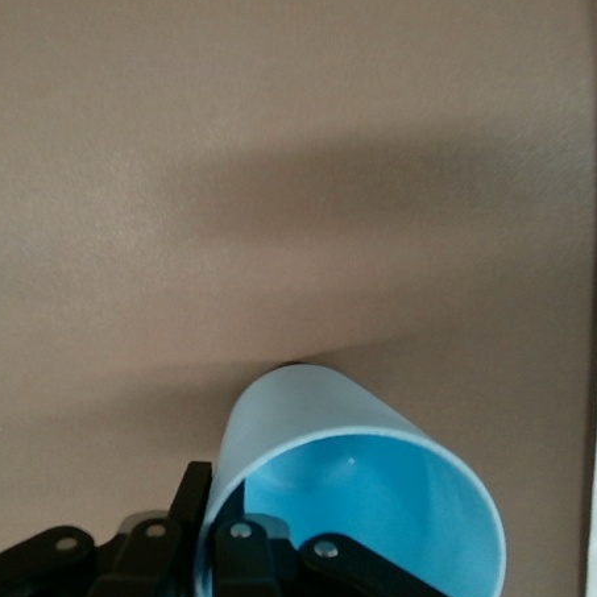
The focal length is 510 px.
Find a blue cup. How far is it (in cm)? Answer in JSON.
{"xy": [327, 460], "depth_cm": 20.6}
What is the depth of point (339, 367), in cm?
19.7
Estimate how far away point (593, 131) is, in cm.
17.5
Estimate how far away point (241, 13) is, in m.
0.173
